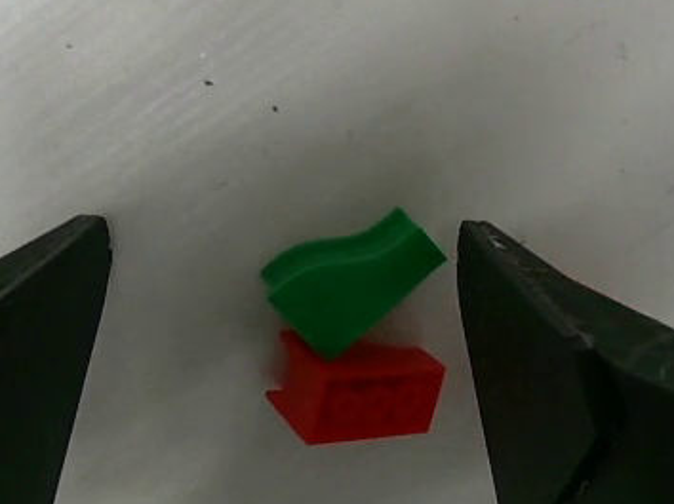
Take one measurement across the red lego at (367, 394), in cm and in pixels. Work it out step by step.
Actual span ~ 3.4 cm
Edges: (279, 384), (436, 403)
Span in pixels = sqrt((436 - 279)**2 + (403 - 384)**2) = 158 px
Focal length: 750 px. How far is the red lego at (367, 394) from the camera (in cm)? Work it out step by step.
Depth = focal length * actual span / span in pixels = 750 * 3.4 / 158 = 16.1 cm
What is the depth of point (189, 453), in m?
0.165
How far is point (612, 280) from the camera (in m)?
0.172
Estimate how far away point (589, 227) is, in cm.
16.9
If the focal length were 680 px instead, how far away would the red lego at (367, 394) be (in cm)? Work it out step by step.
Depth = focal length * actual span / span in pixels = 680 * 3.4 / 158 = 14.6 cm
